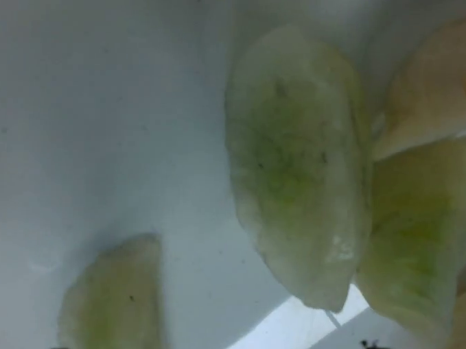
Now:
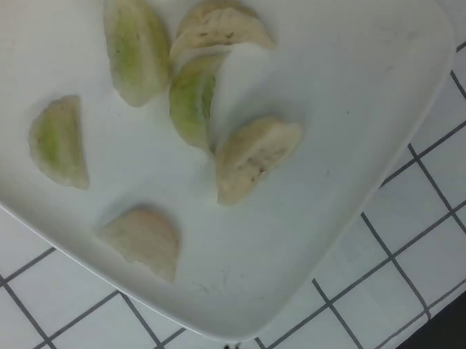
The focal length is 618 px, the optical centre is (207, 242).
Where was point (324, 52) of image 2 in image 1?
out of view
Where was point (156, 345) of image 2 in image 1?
out of view
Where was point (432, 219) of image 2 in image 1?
out of view
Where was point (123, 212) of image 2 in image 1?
out of view
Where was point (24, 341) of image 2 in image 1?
out of view
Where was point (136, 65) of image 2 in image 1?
[307, 207]
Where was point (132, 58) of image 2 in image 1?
[299, 192]
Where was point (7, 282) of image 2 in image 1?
out of view
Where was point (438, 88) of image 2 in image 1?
out of view
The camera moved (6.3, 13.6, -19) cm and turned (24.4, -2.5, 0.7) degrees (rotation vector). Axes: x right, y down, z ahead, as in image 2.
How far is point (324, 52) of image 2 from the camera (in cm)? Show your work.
Match in image 1: out of view, so can't triangulate
Estimated depth ≈ 34.5 cm
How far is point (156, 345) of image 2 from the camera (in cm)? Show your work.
Match in image 1: out of view, so can't triangulate
Estimated depth ≈ 34.0 cm
